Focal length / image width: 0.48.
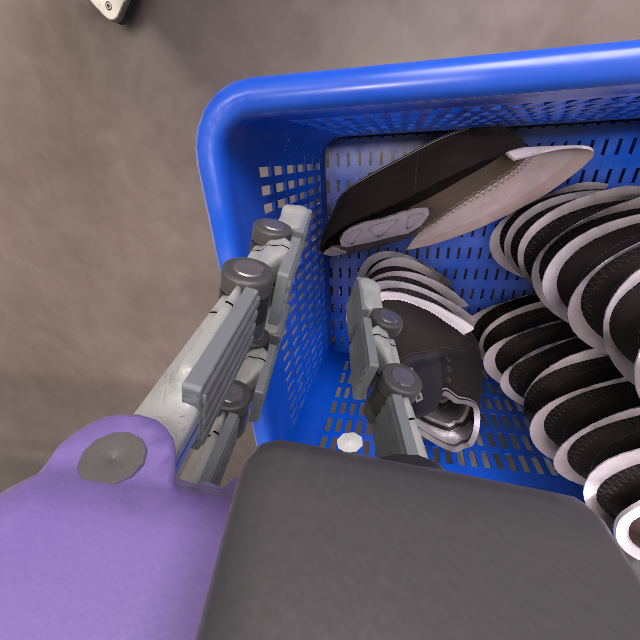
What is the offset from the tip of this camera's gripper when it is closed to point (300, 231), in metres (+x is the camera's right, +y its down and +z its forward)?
(-0.009, -0.027, -0.030)

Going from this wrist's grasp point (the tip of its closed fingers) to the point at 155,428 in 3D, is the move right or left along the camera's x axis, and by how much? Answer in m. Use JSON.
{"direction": "left", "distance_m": 0.025}

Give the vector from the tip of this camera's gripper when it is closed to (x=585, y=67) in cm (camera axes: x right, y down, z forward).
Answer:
(13.3, -12.0, 0.7)

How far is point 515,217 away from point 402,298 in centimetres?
22.3

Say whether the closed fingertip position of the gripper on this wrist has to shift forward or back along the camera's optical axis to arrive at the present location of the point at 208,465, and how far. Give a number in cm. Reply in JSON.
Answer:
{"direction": "back", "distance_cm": 5.6}

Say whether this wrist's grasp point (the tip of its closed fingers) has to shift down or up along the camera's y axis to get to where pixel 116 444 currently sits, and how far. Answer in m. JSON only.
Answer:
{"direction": "down", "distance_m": 0.024}

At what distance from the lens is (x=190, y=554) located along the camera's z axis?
0.035m

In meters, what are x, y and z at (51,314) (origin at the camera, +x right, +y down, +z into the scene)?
(-0.591, -0.012, 0.701)

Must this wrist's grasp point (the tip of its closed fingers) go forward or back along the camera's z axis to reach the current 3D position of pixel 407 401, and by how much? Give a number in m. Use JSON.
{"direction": "back", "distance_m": 0.051}

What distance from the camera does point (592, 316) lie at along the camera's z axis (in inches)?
11.36

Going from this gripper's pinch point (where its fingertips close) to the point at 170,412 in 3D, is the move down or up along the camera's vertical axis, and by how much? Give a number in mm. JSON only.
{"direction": "down", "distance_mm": 23}

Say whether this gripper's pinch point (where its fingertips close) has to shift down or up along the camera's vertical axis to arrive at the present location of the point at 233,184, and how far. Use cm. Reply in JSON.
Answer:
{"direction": "up", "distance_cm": 9.3}

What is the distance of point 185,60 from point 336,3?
211 millimetres

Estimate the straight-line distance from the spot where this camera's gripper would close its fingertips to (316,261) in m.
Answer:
0.321

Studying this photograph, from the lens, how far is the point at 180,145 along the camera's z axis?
48.7 cm

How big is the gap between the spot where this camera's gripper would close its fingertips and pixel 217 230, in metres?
0.126

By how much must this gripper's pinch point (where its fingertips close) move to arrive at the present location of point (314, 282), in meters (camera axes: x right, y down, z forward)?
(-0.009, -0.048, 0.312)

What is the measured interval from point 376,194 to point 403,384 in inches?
13.82

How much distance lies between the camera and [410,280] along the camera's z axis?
1.406ft

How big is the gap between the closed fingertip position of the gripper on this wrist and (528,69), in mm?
163
